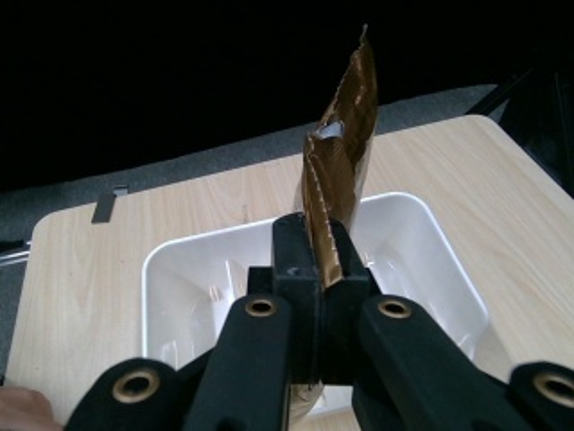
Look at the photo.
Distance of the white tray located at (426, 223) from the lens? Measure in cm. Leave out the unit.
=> 32.5
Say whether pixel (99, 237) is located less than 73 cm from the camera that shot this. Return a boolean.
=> True
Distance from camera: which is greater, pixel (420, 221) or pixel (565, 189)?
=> pixel (565, 189)
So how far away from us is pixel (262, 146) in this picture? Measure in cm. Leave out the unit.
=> 136.1
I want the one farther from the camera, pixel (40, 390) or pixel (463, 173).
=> pixel (463, 173)
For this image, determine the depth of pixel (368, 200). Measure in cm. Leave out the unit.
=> 33.3
